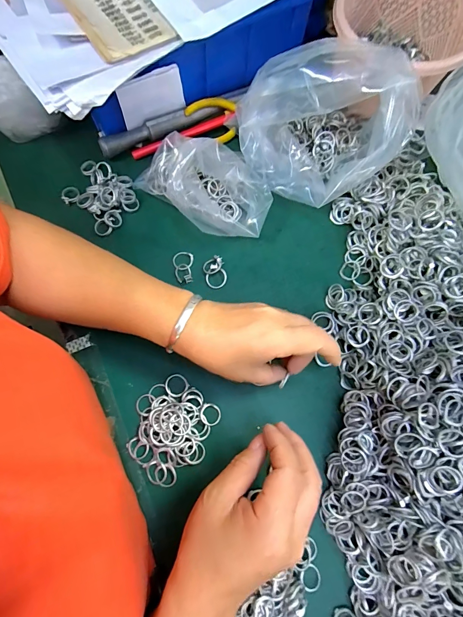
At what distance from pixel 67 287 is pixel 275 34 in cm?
37.5

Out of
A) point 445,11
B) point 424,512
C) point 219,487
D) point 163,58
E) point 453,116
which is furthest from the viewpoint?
point 445,11

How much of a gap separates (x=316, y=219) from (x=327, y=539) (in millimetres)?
330

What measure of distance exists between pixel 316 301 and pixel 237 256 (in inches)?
3.94

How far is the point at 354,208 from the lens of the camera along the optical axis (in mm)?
372

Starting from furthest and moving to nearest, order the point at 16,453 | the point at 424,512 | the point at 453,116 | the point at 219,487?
1. the point at 453,116
2. the point at 424,512
3. the point at 219,487
4. the point at 16,453

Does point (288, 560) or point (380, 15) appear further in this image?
point (380, 15)

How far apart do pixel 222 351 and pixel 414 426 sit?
170 mm

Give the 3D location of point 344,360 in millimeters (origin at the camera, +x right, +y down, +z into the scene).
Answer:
(114, 55, 332)

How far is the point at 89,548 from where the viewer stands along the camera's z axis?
0.590 feet

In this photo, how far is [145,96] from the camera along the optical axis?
37.3cm

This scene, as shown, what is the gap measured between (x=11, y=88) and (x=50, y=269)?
0.808 feet

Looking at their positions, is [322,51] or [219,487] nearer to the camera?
[219,487]

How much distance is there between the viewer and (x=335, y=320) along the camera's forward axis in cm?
34.0

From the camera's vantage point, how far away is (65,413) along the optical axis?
0.687ft

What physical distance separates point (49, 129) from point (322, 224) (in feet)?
1.161

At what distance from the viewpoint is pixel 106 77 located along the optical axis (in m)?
0.314

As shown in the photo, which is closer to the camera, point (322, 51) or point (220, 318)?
point (220, 318)

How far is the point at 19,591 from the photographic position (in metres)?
0.139

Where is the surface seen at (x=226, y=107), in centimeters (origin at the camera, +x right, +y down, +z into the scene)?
(-0.7, -24.1, 41.3)

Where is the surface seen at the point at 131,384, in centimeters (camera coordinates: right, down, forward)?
(-10.3, 7.9, 32.1)

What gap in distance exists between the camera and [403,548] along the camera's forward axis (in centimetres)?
25.7

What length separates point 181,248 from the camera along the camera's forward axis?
367 millimetres
